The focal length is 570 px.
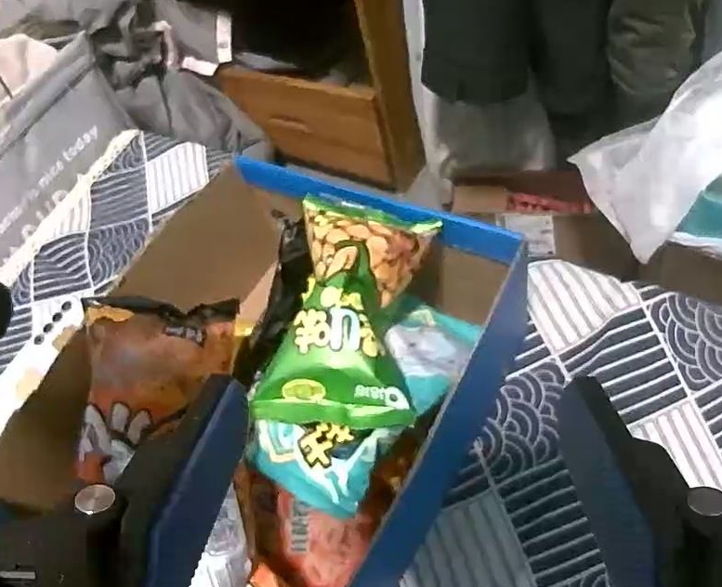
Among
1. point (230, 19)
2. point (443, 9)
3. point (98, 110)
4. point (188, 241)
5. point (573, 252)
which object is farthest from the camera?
point (230, 19)

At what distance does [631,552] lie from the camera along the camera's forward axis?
0.073m

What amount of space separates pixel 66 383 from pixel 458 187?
2.130 feet

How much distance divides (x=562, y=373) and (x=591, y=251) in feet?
1.296

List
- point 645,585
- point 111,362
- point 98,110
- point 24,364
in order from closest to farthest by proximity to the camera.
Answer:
point 645,585, point 111,362, point 24,364, point 98,110

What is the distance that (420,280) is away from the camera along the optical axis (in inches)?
15.25

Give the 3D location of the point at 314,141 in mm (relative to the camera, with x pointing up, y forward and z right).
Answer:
(261, 966, -82)

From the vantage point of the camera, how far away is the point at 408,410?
0.873 feet

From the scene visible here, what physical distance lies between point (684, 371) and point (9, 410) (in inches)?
21.35

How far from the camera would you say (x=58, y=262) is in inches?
21.21

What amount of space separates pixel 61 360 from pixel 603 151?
1.623ft

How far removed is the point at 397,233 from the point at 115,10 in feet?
2.468

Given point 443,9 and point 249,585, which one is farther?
point 443,9

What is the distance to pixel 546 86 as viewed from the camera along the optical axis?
0.550 m

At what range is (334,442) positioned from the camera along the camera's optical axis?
263 millimetres

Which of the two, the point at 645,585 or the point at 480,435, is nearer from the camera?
the point at 645,585

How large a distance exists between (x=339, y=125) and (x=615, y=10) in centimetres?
54.6

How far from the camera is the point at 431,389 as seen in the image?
0.929 ft

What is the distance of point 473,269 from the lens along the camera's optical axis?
1.126ft

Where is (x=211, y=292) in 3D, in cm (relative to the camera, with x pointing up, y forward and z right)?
(0.0, 42.7, -11.4)

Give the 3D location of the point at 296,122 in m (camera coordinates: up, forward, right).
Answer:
(0.294, 0.958, -0.114)

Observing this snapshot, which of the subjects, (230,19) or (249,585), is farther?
(230,19)

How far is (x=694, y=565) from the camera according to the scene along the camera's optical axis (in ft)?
0.209
